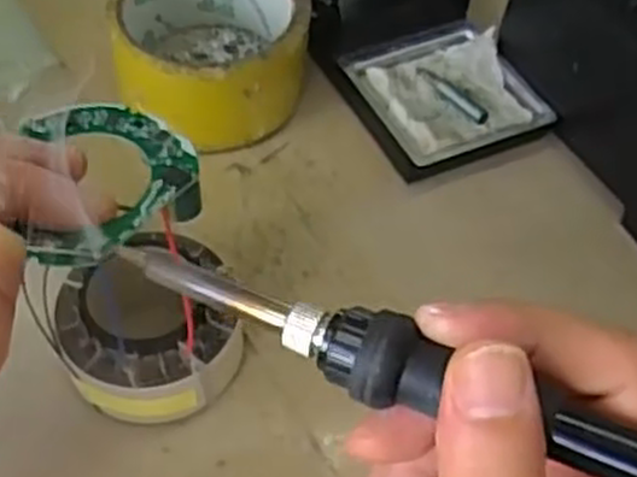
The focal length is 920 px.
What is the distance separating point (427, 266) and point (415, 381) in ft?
0.534

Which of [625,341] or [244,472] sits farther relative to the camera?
[244,472]

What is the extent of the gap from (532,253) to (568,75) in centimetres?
7.6

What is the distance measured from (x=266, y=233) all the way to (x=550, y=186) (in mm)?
123

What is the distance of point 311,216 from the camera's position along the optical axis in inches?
15.20

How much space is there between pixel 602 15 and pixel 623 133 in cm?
4.7

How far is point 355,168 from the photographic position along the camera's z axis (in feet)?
1.319

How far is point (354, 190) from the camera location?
0.395m

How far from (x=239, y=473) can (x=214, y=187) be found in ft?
0.421

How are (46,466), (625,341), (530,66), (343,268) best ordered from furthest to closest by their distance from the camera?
(530,66)
(343,268)
(46,466)
(625,341)

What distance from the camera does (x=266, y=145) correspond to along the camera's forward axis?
407 mm

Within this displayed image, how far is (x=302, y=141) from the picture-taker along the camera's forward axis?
40.9 cm

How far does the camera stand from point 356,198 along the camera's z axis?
0.392 meters

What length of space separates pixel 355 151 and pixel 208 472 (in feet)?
0.524

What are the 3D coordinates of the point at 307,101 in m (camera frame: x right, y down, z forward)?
(-0.006, -0.062, 0.422)

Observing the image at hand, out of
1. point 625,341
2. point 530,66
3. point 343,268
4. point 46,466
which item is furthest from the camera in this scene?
point 530,66

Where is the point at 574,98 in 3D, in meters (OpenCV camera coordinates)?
(0.104, -0.057, 0.392)

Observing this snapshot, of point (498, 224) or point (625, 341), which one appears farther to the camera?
point (498, 224)

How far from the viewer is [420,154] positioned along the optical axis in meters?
0.385

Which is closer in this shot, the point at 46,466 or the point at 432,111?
the point at 46,466

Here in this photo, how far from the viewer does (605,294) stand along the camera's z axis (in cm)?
36.9

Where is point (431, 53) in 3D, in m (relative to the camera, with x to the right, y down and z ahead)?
(0.050, -0.083, 0.422)

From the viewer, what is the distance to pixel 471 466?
0.191m
